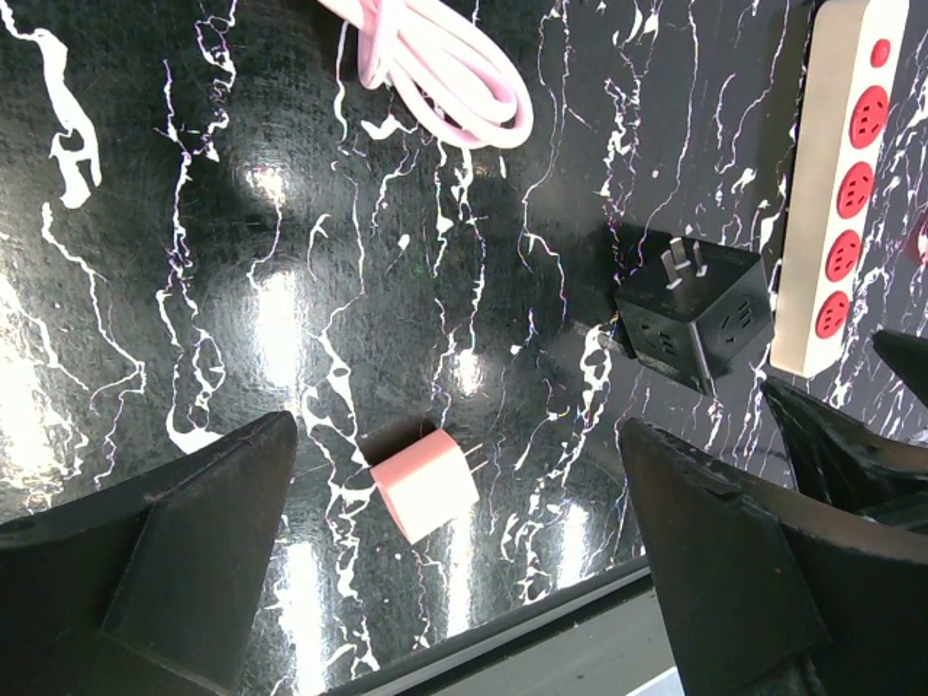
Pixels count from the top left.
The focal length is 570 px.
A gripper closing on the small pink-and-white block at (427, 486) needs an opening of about 4.4 cm.
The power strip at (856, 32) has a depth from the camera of 31.8 cm.
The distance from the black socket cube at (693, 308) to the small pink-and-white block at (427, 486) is 16.1 cm.
